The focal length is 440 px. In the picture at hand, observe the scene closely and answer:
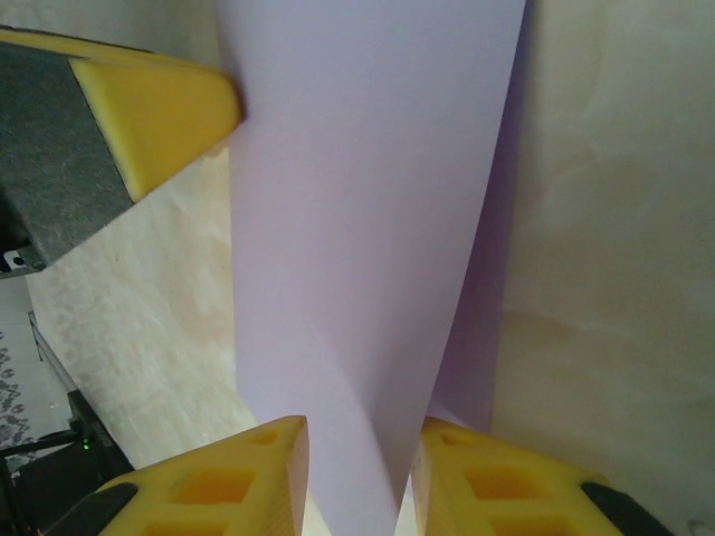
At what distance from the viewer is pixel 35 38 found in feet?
0.374

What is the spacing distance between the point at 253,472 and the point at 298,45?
97mm

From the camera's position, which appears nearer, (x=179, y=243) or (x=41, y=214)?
(x=41, y=214)

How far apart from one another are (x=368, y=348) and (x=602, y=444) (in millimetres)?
57

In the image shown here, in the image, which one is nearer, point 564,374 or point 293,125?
point 564,374

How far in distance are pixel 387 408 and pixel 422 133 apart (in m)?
0.069

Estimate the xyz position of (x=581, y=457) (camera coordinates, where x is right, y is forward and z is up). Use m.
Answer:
(0.042, 0.082, -0.035)

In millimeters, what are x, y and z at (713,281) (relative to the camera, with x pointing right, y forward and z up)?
(51, 62, -1)

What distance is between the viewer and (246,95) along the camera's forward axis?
13.0cm

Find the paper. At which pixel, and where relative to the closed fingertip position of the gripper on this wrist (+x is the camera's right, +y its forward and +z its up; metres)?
(358, 223), offset (-0.001, 0.016, 0.047)

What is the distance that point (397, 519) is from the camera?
0.413 ft

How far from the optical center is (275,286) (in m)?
0.143

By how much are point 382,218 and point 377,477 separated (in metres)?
0.075

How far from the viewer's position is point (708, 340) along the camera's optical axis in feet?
0.209

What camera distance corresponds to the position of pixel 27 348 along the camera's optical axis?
622 mm

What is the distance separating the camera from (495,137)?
0.079 m

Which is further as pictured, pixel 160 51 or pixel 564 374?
pixel 160 51

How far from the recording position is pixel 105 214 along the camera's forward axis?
115 millimetres
